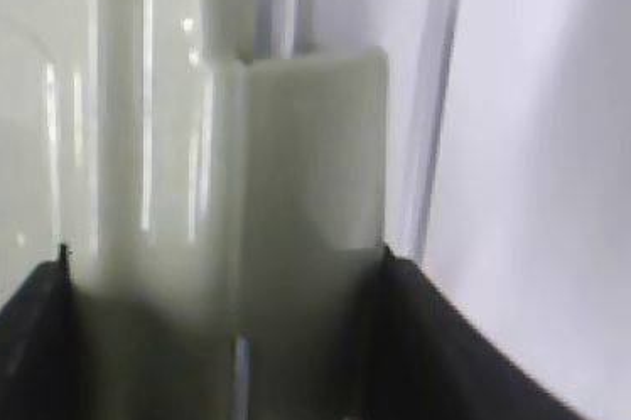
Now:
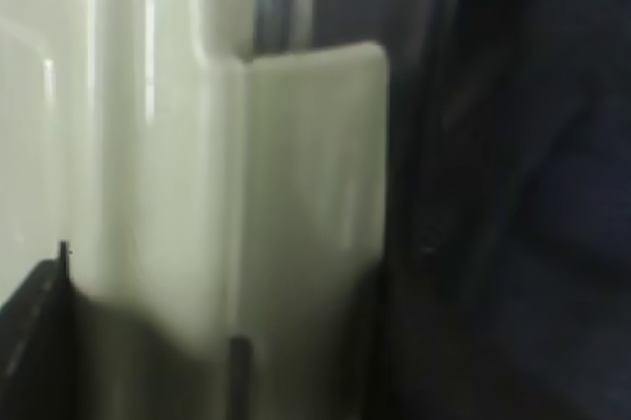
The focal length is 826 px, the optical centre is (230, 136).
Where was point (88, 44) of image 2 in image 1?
moved
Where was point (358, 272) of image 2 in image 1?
on the gripper
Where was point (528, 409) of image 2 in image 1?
on the gripper
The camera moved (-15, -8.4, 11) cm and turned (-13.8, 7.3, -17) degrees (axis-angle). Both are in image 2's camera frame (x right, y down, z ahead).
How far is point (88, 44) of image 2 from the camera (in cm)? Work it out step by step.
In image 1: it moved, so can't triangulate
Estimated depth ≈ 9.1 cm
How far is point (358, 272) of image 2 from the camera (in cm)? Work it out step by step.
In image 1: it moves with the camera, so can't triangulate
Estimated depth ≈ 9.8 cm
